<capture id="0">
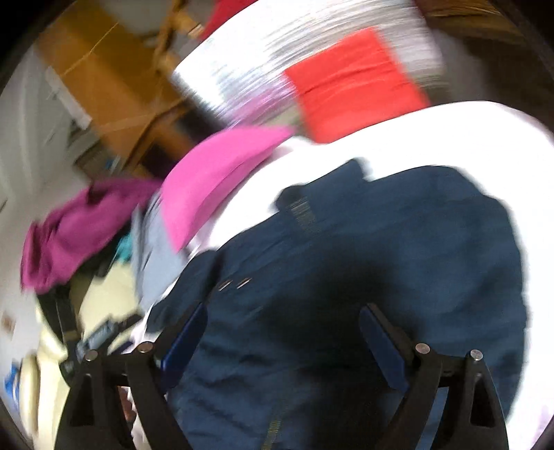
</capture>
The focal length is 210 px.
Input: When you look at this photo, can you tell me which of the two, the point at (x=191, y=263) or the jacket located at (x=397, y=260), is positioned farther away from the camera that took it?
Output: point at (x=191, y=263)
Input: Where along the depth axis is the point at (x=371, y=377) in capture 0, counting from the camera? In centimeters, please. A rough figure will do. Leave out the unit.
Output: 15
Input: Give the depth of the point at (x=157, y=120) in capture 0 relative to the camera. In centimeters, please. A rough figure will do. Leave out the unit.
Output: 67
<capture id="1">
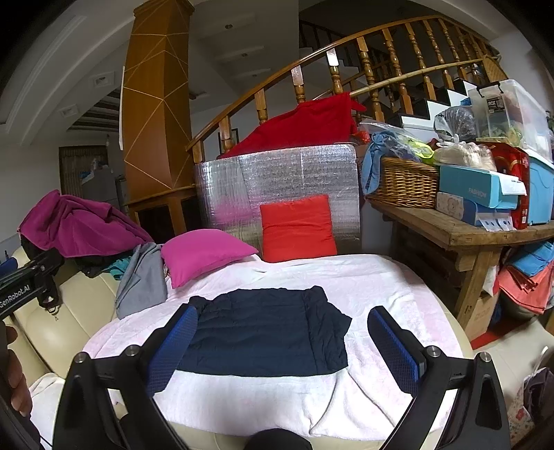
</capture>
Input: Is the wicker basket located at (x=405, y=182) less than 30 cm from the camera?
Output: No
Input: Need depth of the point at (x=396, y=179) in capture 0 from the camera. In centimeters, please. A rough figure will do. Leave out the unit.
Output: 25
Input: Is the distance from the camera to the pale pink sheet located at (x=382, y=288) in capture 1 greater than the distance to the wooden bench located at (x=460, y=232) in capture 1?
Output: Yes
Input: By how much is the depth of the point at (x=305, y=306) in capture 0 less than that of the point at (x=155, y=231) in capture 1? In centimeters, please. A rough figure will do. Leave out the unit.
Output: 95
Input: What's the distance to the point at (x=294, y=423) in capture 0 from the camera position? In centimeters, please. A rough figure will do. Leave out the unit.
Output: 15
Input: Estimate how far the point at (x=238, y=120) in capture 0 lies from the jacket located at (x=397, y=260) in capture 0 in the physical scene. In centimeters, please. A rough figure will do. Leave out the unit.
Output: 92
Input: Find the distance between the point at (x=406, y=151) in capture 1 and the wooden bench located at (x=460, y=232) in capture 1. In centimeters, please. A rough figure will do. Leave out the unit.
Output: 41
